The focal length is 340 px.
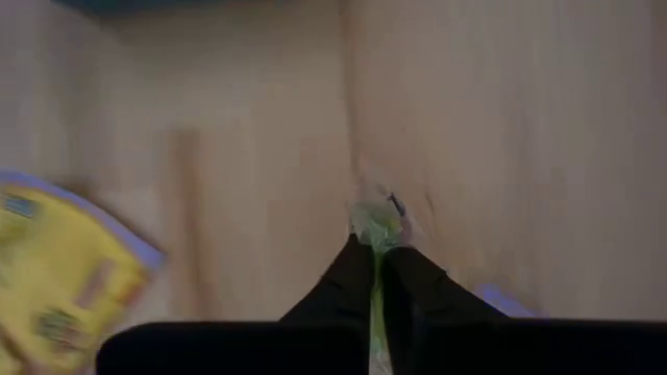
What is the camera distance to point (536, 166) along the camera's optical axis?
0.140 meters

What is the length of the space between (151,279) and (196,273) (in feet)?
0.074

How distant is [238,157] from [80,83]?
8.7cm

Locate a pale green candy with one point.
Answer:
(372, 225)

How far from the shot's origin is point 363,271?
0.077m

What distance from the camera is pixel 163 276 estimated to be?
0.158m

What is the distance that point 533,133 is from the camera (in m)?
0.140

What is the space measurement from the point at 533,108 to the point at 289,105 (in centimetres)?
10.4

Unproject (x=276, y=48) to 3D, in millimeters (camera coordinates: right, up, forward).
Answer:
(-27, 64, 151)

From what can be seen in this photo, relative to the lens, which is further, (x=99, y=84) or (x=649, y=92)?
(x=99, y=84)

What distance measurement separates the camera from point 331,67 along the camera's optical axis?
148 mm

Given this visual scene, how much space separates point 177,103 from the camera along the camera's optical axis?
0.156m

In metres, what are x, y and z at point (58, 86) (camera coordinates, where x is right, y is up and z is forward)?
(-0.135, 0.050, 0.163)

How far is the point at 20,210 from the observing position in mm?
157

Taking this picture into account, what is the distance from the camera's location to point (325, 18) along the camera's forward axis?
148 millimetres

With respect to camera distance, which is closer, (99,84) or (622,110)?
(622,110)

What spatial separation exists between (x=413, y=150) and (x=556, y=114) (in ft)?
0.198
